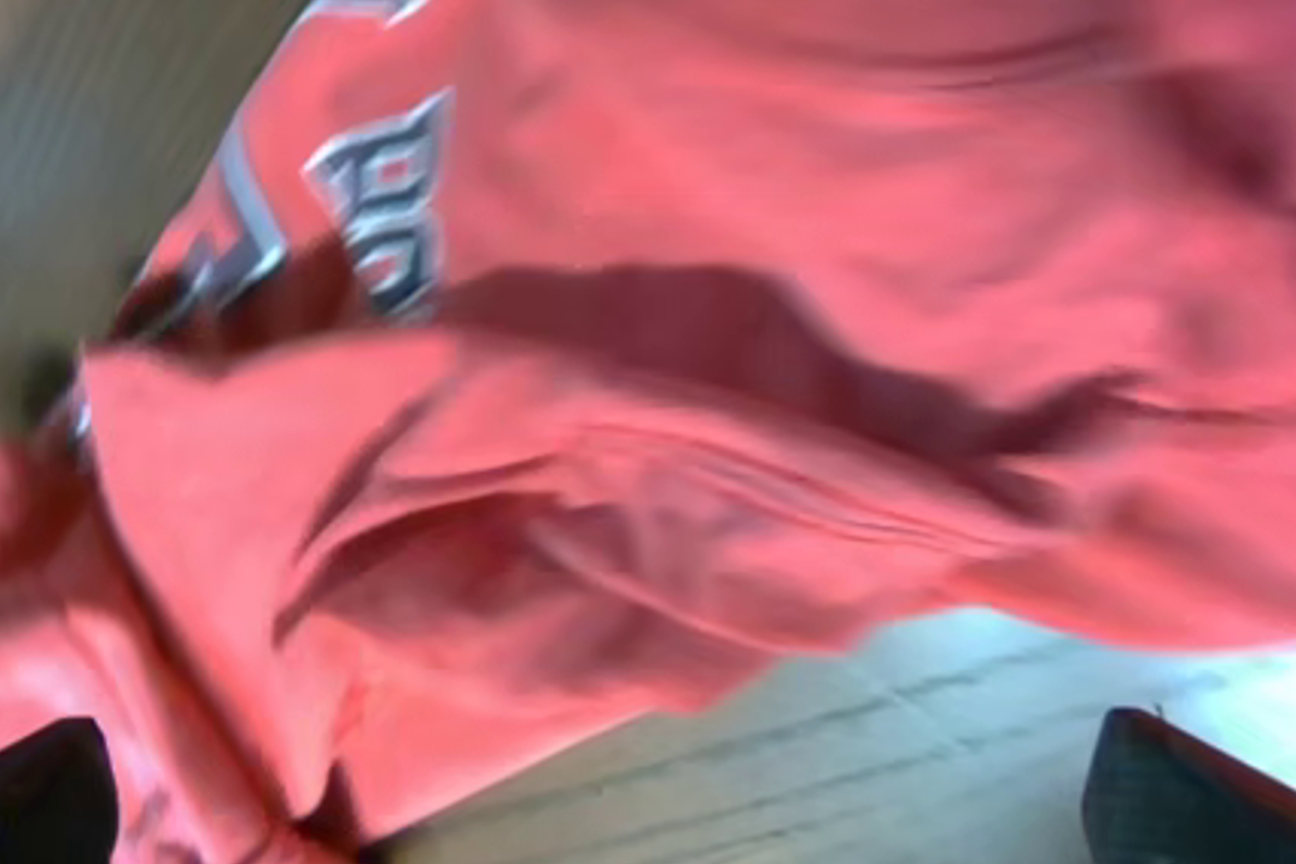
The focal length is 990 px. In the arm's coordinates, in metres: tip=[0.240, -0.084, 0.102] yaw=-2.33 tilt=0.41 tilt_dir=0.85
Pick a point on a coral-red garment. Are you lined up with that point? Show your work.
Coral-red garment: pixel (950, 257)
Going straight down, the gripper lands at: (781, 474)
Gap right in the picture ~ 0.019 m
Gap up in the picture ~ 0.033 m
Picture right, in the arm's axes = (cos(yaw), sin(yaw)) = (cos(-2.33), sin(-2.33)) = (-0.688, -0.725)
Picture up, in the arm's axes = (-sin(yaw), cos(yaw)) = (0.725, -0.688)
Move = gap right * picture right + gap up * picture up = 0.019 * (-0.688, -0.725) + 0.033 * (0.725, -0.688) = (0.011, -0.036) m
Goal = tip + move = (0.240, -0.084) + (0.011, -0.036) = (0.251, -0.120) m
Distance to move = sqrt(0.011**2 + (-0.036)**2) = 0.038 m
Lined up (within 0.02 m)? 0.038 >= 0.02, so no
